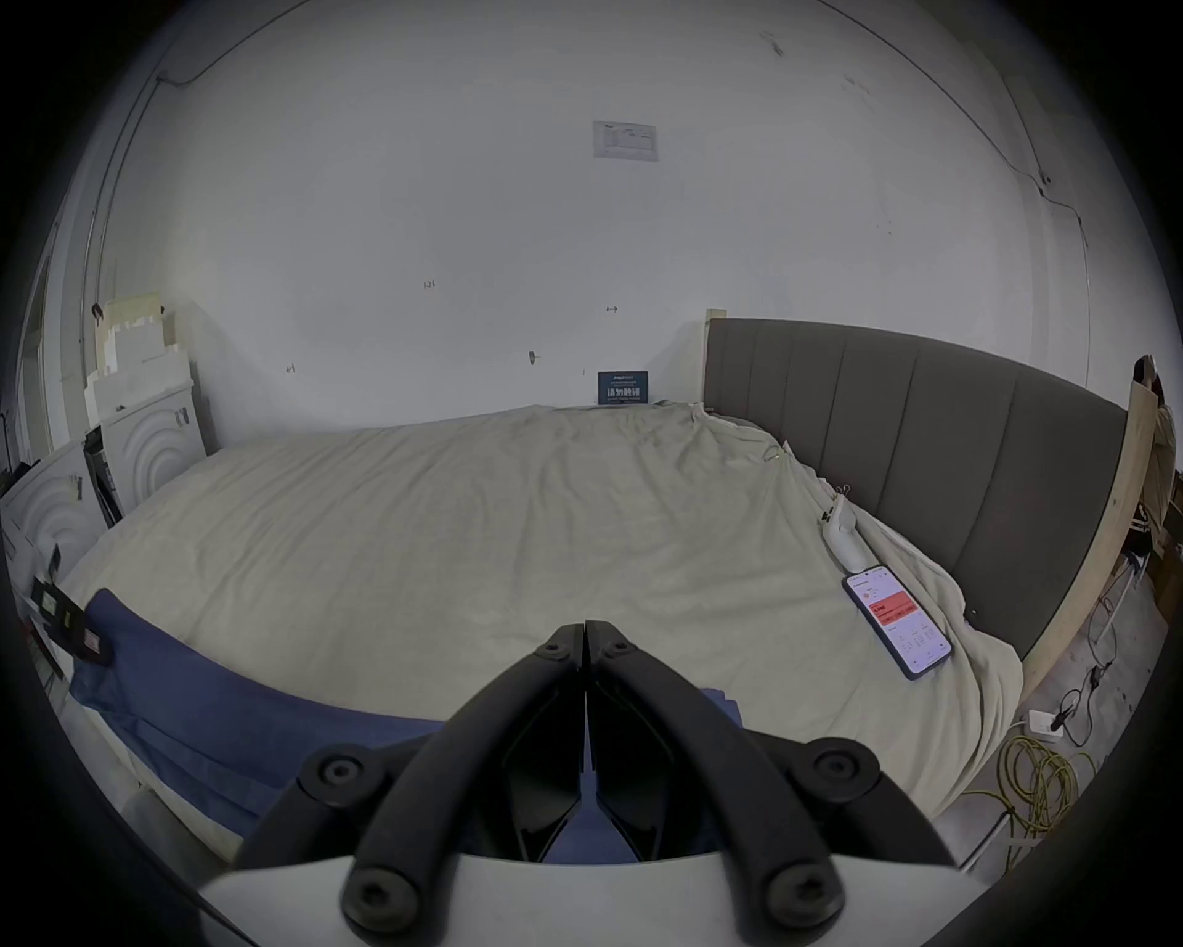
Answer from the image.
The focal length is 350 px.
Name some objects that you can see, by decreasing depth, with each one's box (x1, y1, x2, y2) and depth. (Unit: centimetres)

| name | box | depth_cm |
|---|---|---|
| dark blue box | [598, 371, 649, 405] | 118.9 |
| white handheld device | [822, 493, 876, 573] | 39.0 |

